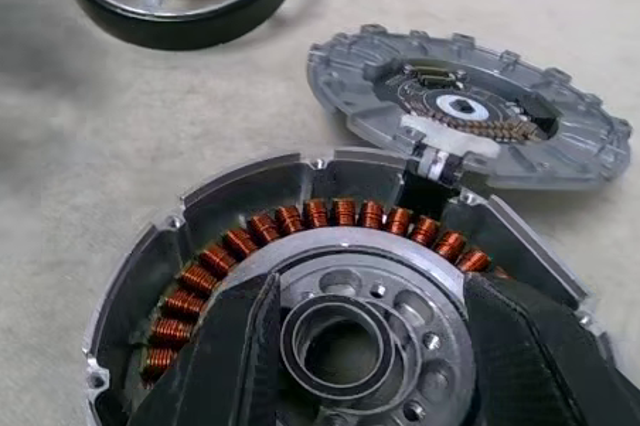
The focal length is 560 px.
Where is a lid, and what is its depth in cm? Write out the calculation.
Location: (462, 106)
Endpoints: (309, 56), (623, 171)
Size in pixels = sqrt((623 - 309)**2 + (171 - 56)**2) = 334 px
Physical size ~ 8.8 cm
Depth = focal length * physical size / size in pixels = 560 * 8.8 / 334 = 14.8 cm
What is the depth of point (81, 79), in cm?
17.3
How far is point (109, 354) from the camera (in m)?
0.096
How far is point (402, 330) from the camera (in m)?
0.106
